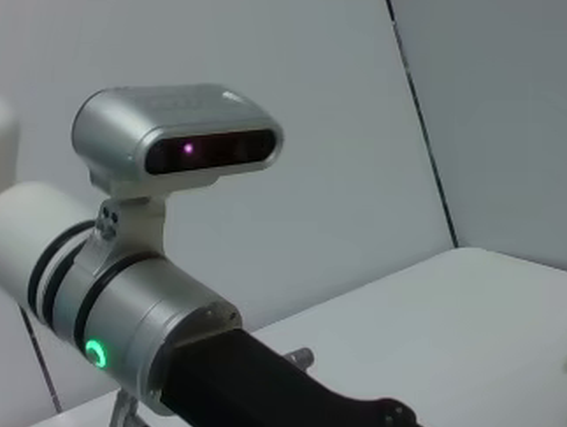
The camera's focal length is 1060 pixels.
Prompt: Given point column 69, row 76 and point column 413, row 403, return the one farther from the camera. Answer in JSON.
Response: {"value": "point column 69, row 76"}

Prompt: How far off is point column 564, row 144 from point column 48, row 14? (Unit: cm) A rough figure will do. Answer in JSON.
Response: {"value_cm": 44}

Prompt: How far do you reckon point column 104, row 262 is from point column 413, row 403? (Unit: cm) A rough figure will do. Answer in JSON.
Response: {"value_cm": 31}

Prompt: Guess how far point column 355, row 162 is from the lens. (Unit: cm) A rough figure will do. Answer in JSON.
Response: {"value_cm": 102}

